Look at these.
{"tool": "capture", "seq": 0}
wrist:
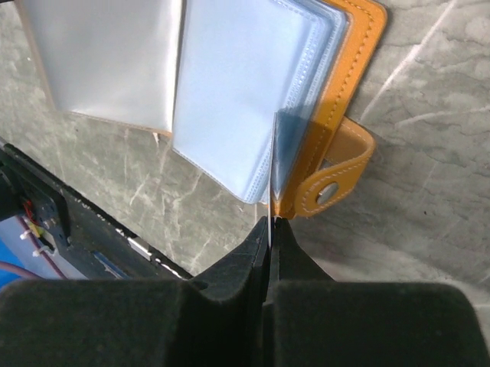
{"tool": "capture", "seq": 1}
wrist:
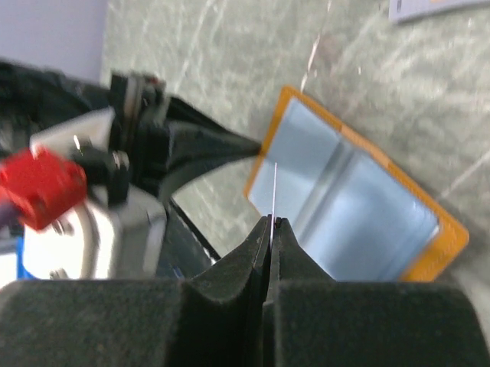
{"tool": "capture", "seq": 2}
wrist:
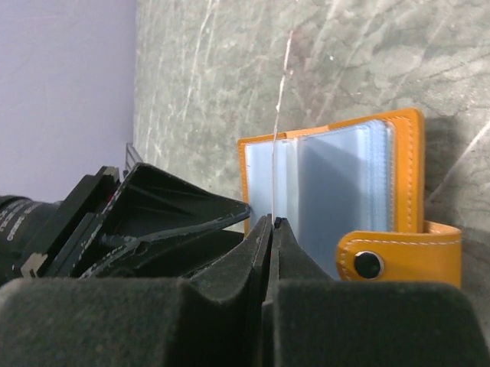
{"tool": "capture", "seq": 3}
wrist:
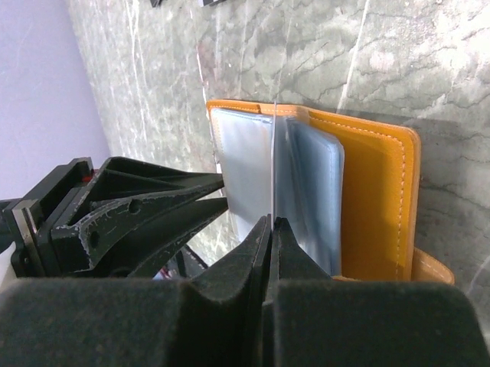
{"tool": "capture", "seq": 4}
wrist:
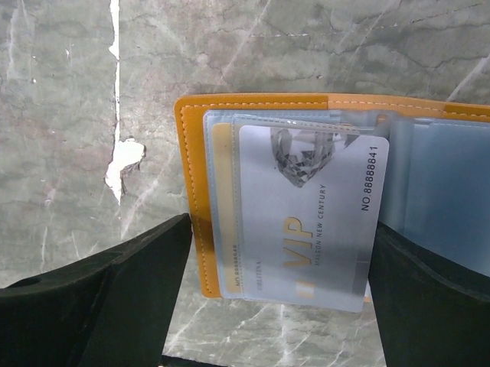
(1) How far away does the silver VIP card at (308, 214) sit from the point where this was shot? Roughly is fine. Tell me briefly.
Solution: About 13cm.
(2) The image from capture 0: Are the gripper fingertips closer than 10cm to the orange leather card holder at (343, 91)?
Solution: yes
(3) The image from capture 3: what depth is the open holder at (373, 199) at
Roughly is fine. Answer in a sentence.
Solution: The open holder at (373, 199) sits about 13cm away.
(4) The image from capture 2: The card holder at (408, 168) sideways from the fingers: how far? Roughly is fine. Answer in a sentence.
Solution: It comes to 5cm to the right.
